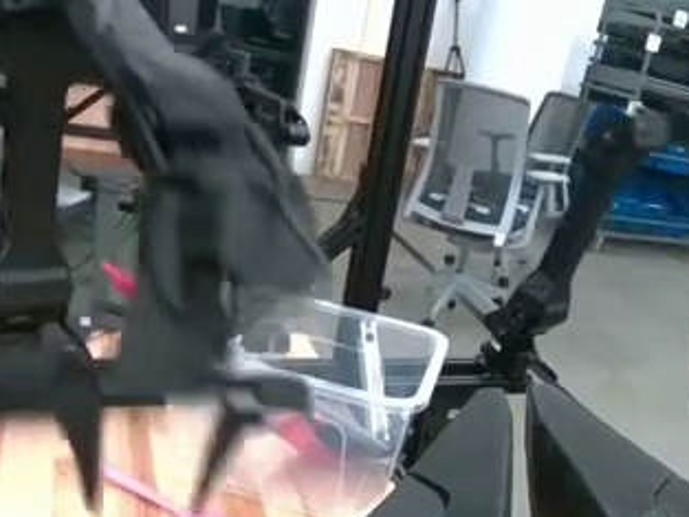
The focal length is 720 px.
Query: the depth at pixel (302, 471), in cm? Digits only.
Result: 67.0
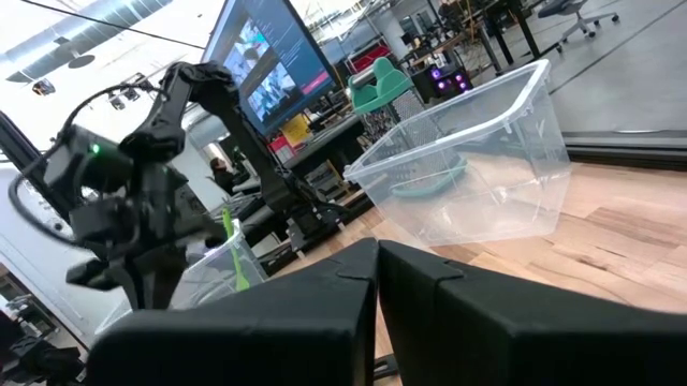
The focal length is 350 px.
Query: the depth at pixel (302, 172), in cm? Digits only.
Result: 115.4
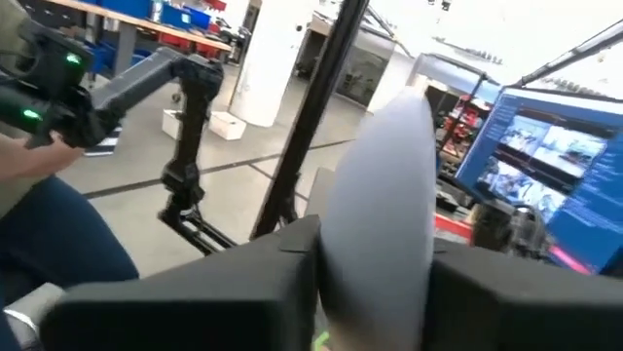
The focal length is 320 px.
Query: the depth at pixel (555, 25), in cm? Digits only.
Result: 355.9
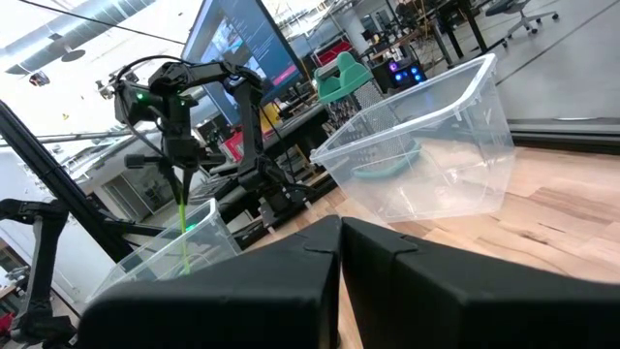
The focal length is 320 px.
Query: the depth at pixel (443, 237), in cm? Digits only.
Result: 39.2
